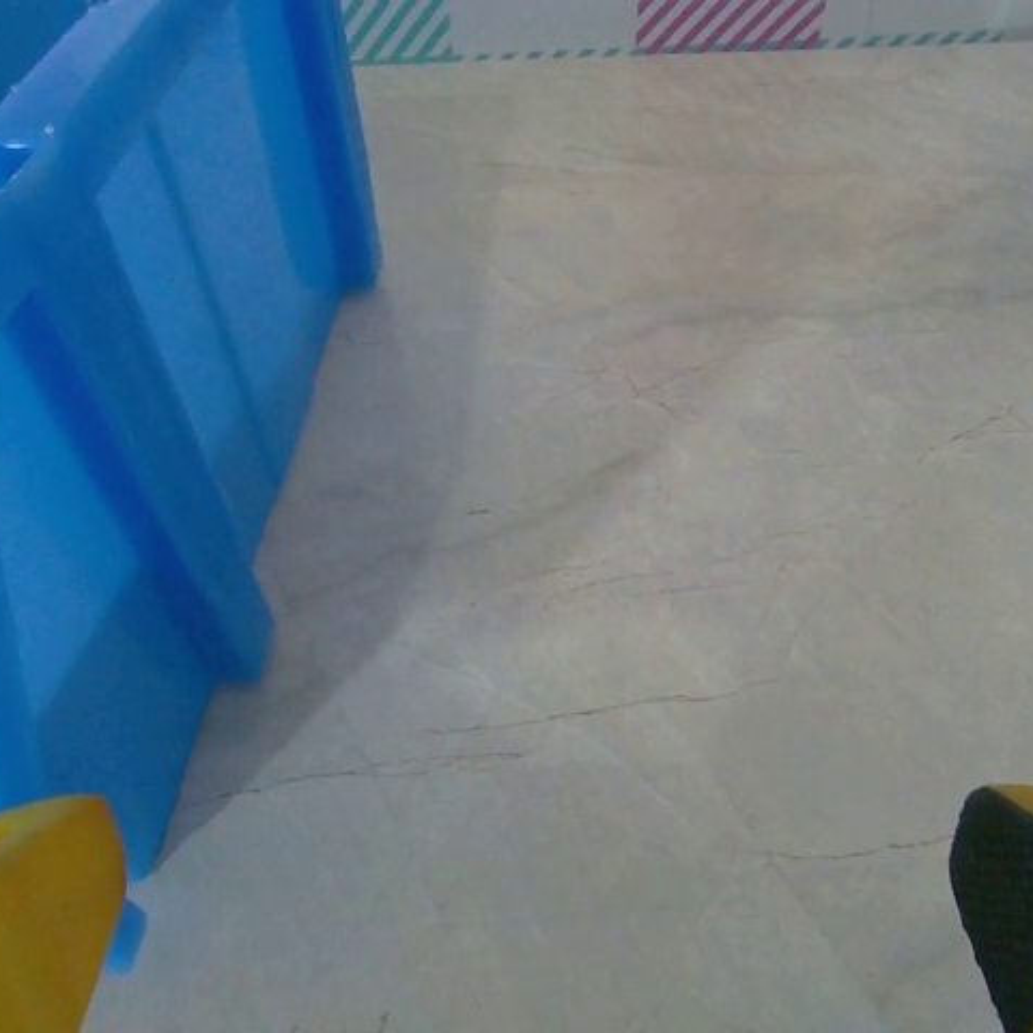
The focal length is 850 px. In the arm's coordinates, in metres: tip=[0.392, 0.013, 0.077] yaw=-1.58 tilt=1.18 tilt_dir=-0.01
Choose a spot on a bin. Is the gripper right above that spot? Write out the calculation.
Bin: at (87, 388)
Going straight down, the gripper lands at: (545, 985)
Offset right in the picture ≈ -0.061 m
Offset up in the picture ≈ 0.054 m
Picture right, in the arm's axes = (cos(yaw), sin(yaw)) = (cos(-1.58), sin(-1.58)) = (-0.009, -1.000)
Picture up, in the arm's axes = (-sin(yaw), cos(yaw)) = (1.000, -0.009)
Move = offset right × picture right + offset up × picture up = -0.061 × (-0.009, -1.000) + 0.054 × (1.000, -0.009) = (0.055, 0.061) m
Target = tip + move = (0.392, 0.013) + (0.055, 0.061) = (0.447, 0.074) m
Length of the move = √(0.055² + 0.061²) = 0.082 m
Lined up (within 0.02 m)? 0.082 ≥ 0.02, so no
